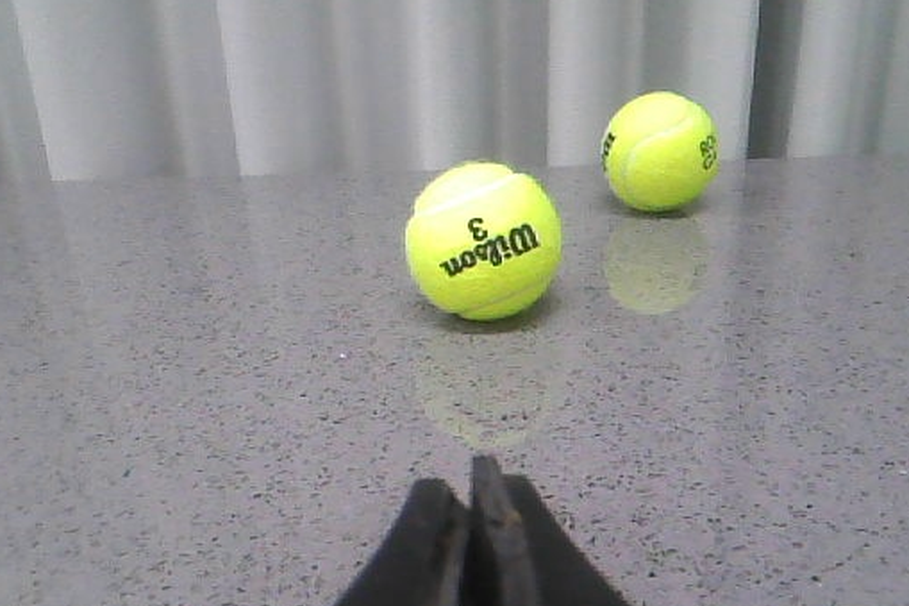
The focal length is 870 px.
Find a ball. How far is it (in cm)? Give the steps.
Position in the image: (483, 231)
Opposite edges: (459, 314), (508, 167)
Size in pixels = √((508 - 459)² + (314 - 167)²) = 155 px
Physical size ≈ 6.5 cm
Distance from the camera = focal length × physical size / size in pixels = 870 × 6.5 / 155 = 36.5 cm
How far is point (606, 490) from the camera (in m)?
0.27
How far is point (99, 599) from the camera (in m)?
0.23
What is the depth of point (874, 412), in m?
0.30
